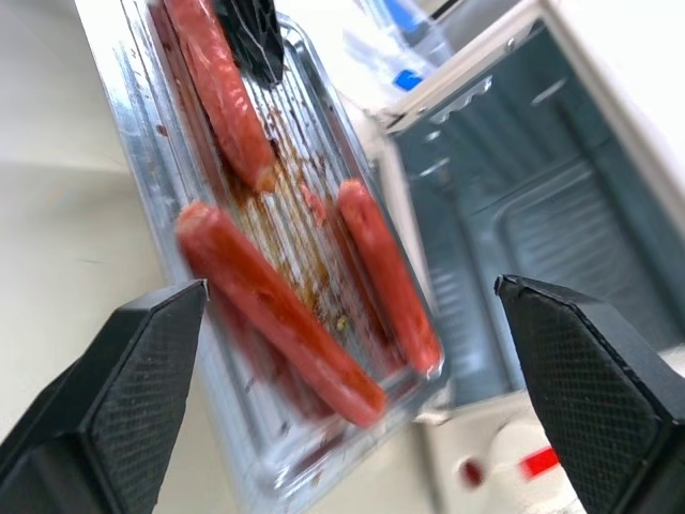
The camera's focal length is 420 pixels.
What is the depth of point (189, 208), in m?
0.144
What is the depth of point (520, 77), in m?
0.351
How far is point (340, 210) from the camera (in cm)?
22.4
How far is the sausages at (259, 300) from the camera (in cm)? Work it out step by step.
Real size ≈ 10.6 cm
Opposite edges: (182, 213), (371, 426)
Size in pixels = √((371 - 182)² + (426 - 213)²) = 285 px
Depth = focal length · real size / size in pixels = 420 · 10.6 / 285 = 15.6 cm
